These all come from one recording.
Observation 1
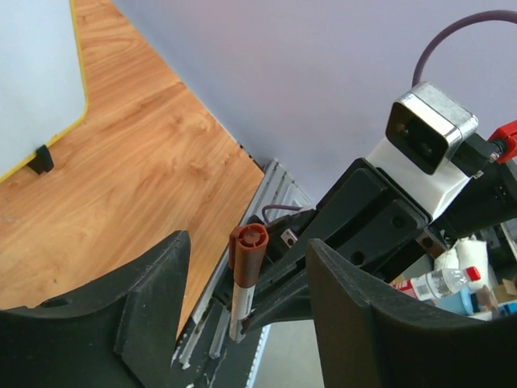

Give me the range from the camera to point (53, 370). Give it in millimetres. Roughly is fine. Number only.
52
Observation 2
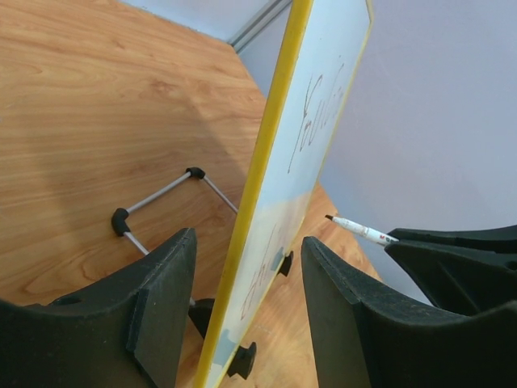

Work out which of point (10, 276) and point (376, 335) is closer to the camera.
point (376, 335)
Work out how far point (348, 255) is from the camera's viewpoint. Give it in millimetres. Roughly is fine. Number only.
671
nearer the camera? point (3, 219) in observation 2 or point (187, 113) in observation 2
point (3, 219) in observation 2
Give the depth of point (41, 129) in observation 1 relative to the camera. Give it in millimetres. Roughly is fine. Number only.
374
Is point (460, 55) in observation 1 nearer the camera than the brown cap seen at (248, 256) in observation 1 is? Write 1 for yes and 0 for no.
0
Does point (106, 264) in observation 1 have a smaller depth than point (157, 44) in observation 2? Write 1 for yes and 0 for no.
1
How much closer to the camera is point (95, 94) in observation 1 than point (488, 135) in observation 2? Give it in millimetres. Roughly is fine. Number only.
172
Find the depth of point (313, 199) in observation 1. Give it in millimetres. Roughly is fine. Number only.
862
